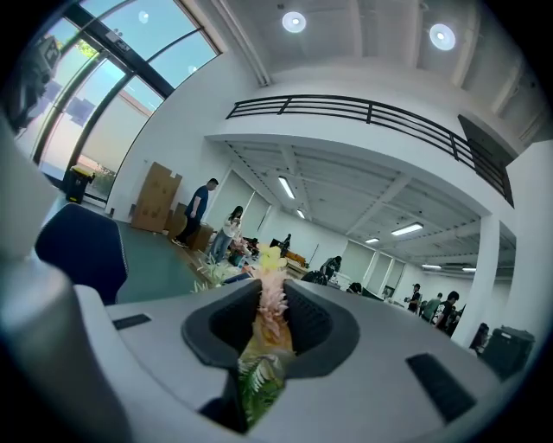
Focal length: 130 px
**Question:** In this picture, how far from the camera is the point at (323,255)?
**Answer:** around 17.0 ft

**Question:** Estimate depth: the point at (256,129).
**Answer:** around 6.4 ft

**Question:** For this image, determine the depth of the point at (193,255).
**Answer:** around 8.5 ft

**Question:** Distance of the point at (193,255) relative to the point at (308,137)?
**Answer:** around 10.3 ft

**Question:** What's the z-distance of the point at (308,137) from the camera?
**Answer:** around 5.0 ft

**Question:** camera to the point at (382,221) distance pls
**Answer:** around 10.2 ft

